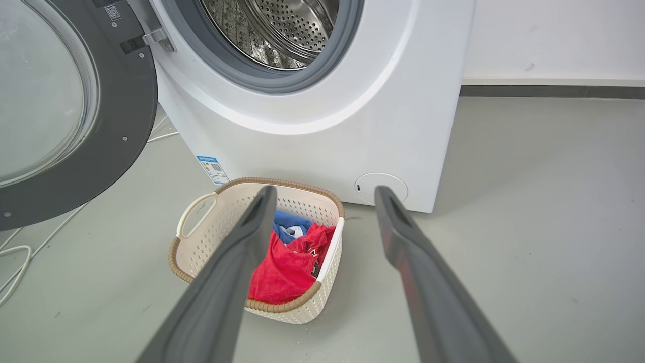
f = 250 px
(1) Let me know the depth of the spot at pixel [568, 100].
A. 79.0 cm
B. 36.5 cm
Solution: A
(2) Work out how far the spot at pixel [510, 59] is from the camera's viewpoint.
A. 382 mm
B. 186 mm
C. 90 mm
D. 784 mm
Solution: D
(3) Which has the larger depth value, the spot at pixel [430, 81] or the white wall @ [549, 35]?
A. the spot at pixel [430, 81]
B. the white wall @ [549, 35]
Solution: B
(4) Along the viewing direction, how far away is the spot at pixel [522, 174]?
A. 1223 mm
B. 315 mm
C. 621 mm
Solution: C
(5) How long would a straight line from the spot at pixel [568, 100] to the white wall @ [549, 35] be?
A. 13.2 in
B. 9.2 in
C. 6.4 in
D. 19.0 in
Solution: B
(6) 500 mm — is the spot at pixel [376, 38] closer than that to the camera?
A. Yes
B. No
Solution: A
